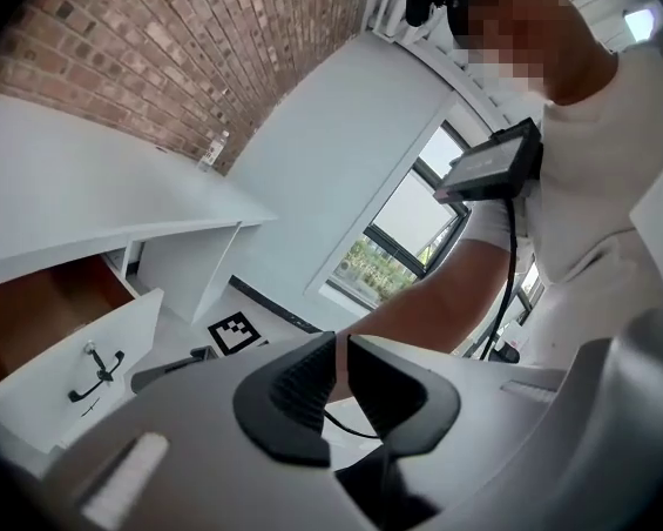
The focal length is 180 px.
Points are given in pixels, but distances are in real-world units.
Length of the straight line joining the spot at (x=282, y=121) and the spot at (x=454, y=111)?
Answer: Close to 1.74 m.
Give me the depth of the spot at (x=330, y=304).
Answer: Close to 1.53 m.
Estimate how far from the lens the spot at (x=373, y=293) is.
Answer: I'd say 1.89 m.
